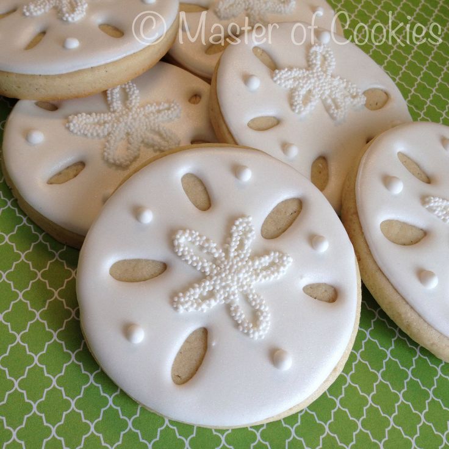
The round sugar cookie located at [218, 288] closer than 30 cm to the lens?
yes
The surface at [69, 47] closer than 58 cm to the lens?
yes
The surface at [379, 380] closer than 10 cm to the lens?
no
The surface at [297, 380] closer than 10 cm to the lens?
no
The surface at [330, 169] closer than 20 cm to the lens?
no
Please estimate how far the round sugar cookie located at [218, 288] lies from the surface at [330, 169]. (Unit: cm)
roughly 6.6 cm
